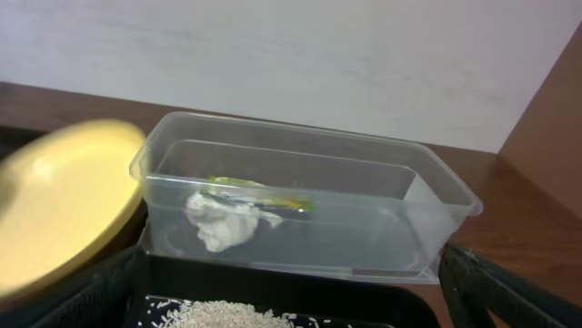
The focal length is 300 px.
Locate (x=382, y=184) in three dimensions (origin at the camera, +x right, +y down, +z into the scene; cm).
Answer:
(12.5, 2.9, 39.3)

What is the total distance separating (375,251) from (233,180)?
0.176m

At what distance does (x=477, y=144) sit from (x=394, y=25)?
1.113ft

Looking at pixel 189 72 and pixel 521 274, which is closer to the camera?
pixel 521 274

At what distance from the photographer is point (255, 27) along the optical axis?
0.528 m

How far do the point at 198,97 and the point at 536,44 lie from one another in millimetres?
658

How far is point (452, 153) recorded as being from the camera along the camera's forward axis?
627mm

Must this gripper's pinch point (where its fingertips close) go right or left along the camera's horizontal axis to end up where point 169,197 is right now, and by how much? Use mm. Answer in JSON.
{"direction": "left", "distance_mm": 102}

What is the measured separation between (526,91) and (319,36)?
0.446m

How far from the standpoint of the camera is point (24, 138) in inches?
16.25

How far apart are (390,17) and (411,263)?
42.9 cm

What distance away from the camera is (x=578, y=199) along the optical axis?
0.496 metres

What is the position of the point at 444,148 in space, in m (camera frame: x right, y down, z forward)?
(0.342, -0.032, 0.645)

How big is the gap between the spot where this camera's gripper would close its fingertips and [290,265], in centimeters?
20.9

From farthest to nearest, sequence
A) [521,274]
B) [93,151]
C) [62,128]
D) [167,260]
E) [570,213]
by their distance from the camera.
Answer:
1. [570,213]
2. [62,128]
3. [93,151]
4. [521,274]
5. [167,260]

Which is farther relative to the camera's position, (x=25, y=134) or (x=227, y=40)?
(x=227, y=40)

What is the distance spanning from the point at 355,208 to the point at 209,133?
0.182 metres

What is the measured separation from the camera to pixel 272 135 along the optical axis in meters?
0.348

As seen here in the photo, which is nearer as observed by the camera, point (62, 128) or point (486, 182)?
point (62, 128)

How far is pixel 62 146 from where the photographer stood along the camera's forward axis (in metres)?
0.378

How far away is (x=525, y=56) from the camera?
566 mm

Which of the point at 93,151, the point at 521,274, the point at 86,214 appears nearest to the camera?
the point at 86,214

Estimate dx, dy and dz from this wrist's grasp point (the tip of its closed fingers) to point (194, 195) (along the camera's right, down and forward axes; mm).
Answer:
(-80, -7, 156)

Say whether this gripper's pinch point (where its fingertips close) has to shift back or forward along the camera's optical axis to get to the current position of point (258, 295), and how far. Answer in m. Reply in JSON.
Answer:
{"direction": "forward", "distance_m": 0.158}

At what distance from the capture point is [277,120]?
2.033ft

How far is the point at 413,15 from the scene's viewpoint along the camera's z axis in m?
0.525

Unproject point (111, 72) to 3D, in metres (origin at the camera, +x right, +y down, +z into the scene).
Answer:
(-0.338, -0.172, 0.558)
